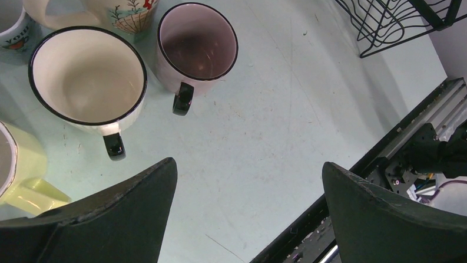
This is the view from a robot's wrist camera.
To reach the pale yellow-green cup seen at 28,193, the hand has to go left.
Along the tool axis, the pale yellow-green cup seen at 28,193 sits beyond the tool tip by 6 millimetres.
